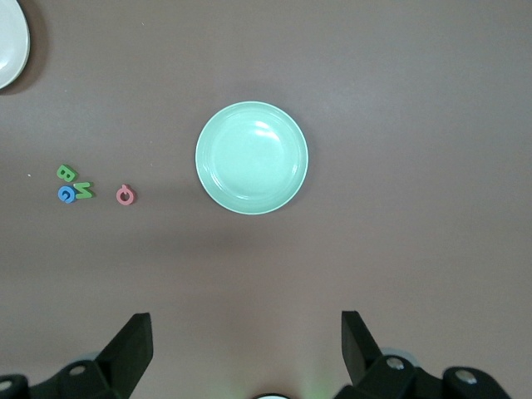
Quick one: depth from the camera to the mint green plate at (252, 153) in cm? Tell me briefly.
About 58.5 cm.

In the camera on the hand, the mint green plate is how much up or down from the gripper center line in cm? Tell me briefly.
Target offset 9.6 cm up.

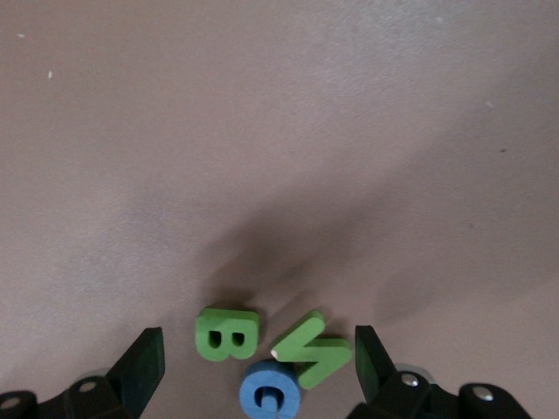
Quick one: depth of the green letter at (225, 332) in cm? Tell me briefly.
About 17.0 cm.

